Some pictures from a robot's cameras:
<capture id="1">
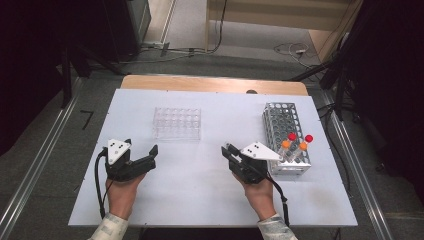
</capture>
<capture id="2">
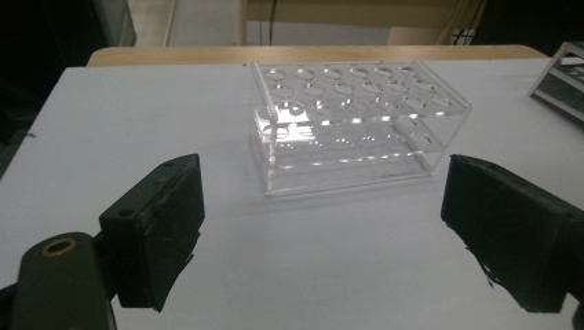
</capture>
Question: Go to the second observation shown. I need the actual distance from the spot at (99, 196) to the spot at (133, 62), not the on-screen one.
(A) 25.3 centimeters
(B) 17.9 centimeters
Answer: (A)

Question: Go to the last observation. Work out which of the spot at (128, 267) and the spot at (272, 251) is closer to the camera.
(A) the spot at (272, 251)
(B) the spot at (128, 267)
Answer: (B)

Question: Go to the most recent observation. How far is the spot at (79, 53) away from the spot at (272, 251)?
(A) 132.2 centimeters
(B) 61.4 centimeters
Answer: (A)

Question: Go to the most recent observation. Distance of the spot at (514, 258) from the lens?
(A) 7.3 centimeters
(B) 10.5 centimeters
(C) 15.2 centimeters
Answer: (A)

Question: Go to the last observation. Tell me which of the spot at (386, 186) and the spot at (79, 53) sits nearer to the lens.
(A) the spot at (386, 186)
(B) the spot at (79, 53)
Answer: (A)

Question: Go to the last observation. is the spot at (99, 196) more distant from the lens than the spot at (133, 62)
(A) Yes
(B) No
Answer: (B)

